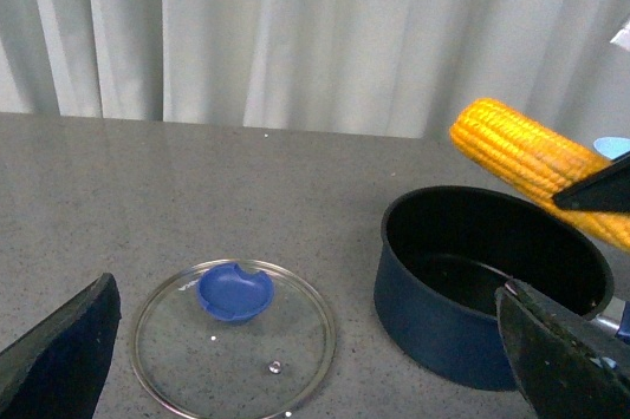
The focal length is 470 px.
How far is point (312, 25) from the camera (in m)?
0.673
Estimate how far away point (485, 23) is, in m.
0.637
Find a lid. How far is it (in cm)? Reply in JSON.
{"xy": [234, 340], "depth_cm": 39.0}
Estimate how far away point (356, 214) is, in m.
0.554
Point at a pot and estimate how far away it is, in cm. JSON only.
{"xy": [486, 282], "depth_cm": 45.2}
